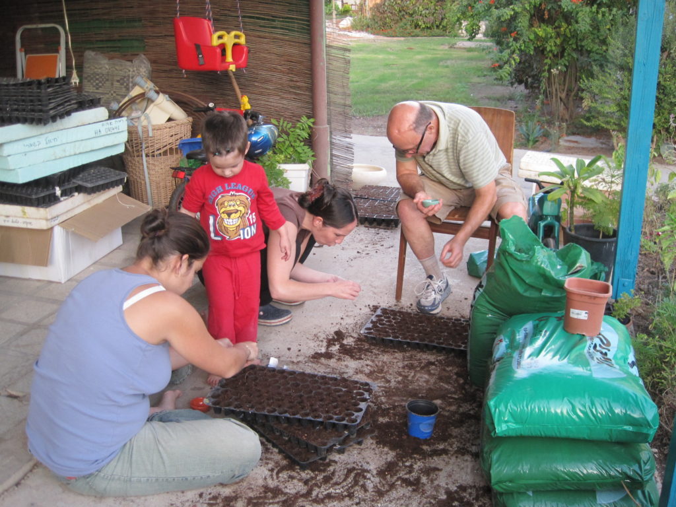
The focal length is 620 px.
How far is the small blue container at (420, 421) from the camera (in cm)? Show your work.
Edge pixels: (422, 399), (422, 439)
Physical size ≈ 16.9 cm
Size in the image = 439 - 399 = 40 px
Depth = focal length × physical size / size in the image = 620 × 16.9 / 40 = 261.9 cm
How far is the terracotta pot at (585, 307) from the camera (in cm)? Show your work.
Edge pixels: (587, 278), (587, 336)
Physical size ≈ 21.0 cm
Size in the image = 336 - 278 = 58 px
Depth = focal length × physical size / size in the image = 620 × 21.0 / 58 = 224.5 cm
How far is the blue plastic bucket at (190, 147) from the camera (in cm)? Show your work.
Edge pixels: (177, 146), (202, 146)
Physical size ≈ 19.3 cm
Size in the image = 202 - 177 = 25 px
Depth = focal length × physical size / size in the image = 620 × 19.3 / 25 = 478.6 cm
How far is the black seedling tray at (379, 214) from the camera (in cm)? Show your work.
Edge pixels: (357, 210), (396, 214)
Physical size ≈ 33.4 cm
Size in the image = √((396 - 357)² + (214 - 210)²) = 39 px
Depth = focal length × physical size / size in the image = 620 × 33.4 / 39 = 531.0 cm
